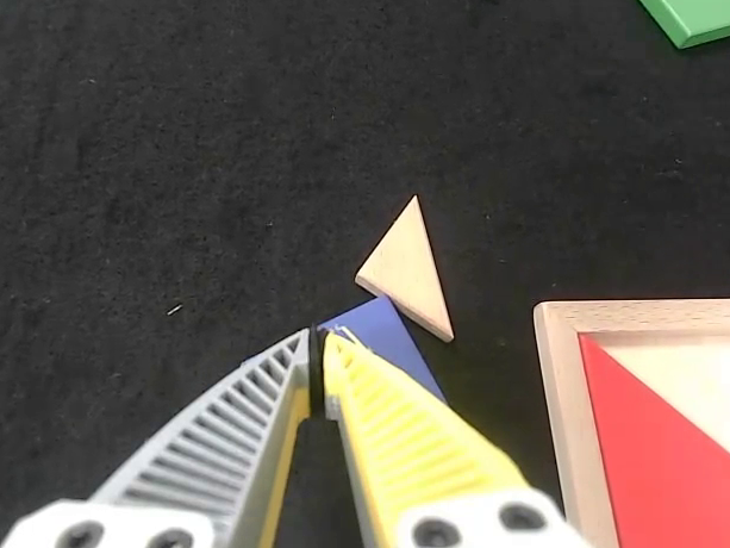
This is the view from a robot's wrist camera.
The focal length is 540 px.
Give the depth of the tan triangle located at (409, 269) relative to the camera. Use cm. 17.0 cm
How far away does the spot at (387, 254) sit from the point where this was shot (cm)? 17.1 cm
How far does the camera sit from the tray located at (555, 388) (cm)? 16.2 cm
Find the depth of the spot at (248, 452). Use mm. 92 mm
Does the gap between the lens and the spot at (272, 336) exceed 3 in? Yes
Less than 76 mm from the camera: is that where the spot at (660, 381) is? No
